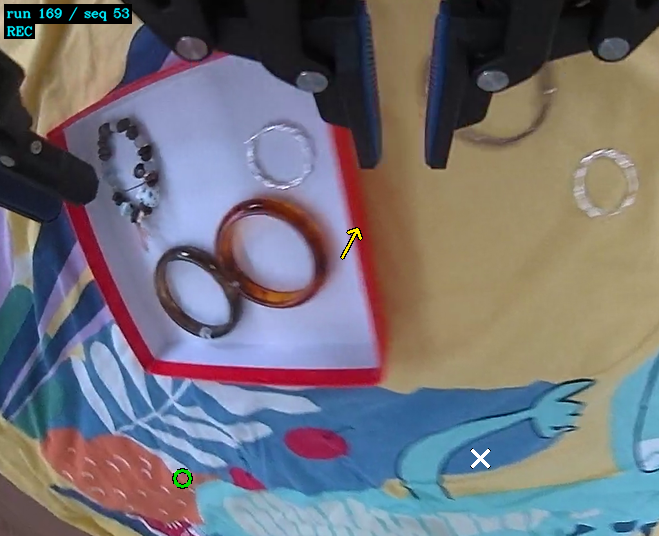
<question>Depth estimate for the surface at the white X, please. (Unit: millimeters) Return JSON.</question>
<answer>{"estimate_mm": 314}</answer>
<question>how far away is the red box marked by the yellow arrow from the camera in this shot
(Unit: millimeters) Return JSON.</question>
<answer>{"estimate_mm": 202}</answer>
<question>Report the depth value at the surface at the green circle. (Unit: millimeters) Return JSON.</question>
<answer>{"estimate_mm": 461}</answer>
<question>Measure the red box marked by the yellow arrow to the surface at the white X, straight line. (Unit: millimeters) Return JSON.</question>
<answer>{"estimate_mm": 255}</answer>
